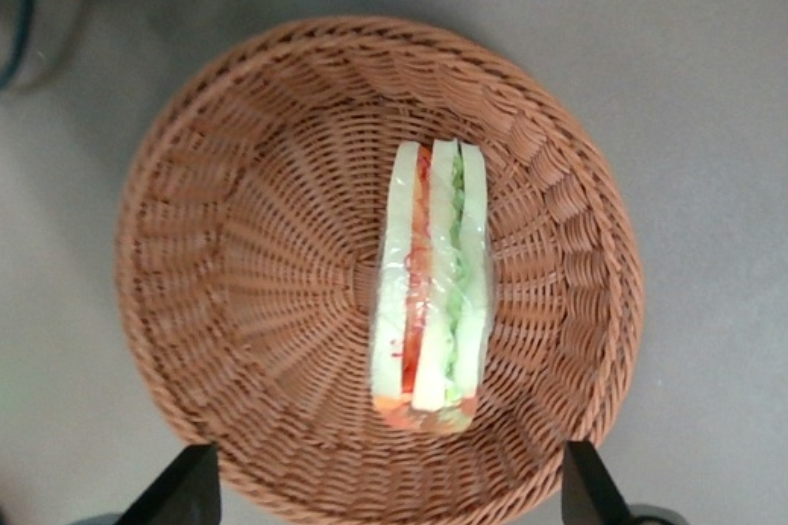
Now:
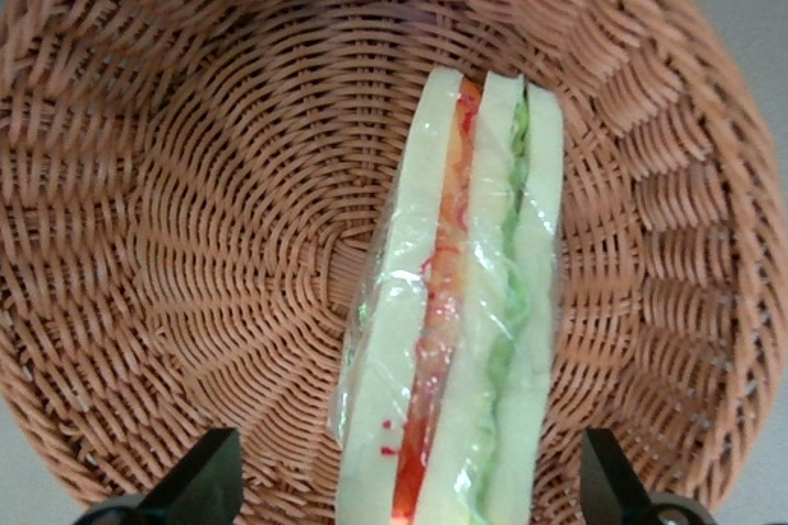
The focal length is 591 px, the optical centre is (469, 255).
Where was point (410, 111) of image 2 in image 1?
[390, 171]
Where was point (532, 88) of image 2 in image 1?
[463, 146]
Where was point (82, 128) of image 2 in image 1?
[185, 215]
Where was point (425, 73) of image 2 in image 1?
[396, 146]
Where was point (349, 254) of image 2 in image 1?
[366, 270]
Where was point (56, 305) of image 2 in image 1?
[178, 335]
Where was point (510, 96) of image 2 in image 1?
[450, 152]
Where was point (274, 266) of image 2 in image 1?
[317, 287]
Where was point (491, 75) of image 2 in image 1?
[436, 141]
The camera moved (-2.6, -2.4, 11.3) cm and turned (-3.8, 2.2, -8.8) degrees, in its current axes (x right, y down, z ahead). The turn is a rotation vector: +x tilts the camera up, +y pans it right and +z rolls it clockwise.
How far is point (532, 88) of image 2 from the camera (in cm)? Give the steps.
Match in image 1: (463, 146)
Lens distortion: small
Without the rotation = (463, 146) rotated by (3.8, -2.2, 8.8) degrees = (460, 104)
Parallax in x = 460 − 532 = -72 px
Pixels from centre = 460 − 469 = -9 px
Depth = (focal length × move right − pixels from centre × move ahead) / parallax = (591 × (-2.6) − (-9) × 11.3) / (-72) = (-1536.6 − (-101.7)) / (-72) = -1434.9 / (-72) = 19.9 cm
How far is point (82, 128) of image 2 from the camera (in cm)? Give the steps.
Match in image 1: (185, 215)
Lens distortion: small
Without the rotation = (185, 215) rotated by (3.8, -2.2, 8.8) degrees = (167, 128)
Parallax in x = 167 − 82 = 85 px
Pixels from centre = 167 − 469 = -302 px
Depth = (focal length × move right − pixels from centre × move ahead) / parallax = (591 × (-2.6) − (-302) × 11.3) / 85 = (-1536.6 − (-3412.6)) / 85 = 1876 / 85 = 22.1 cm
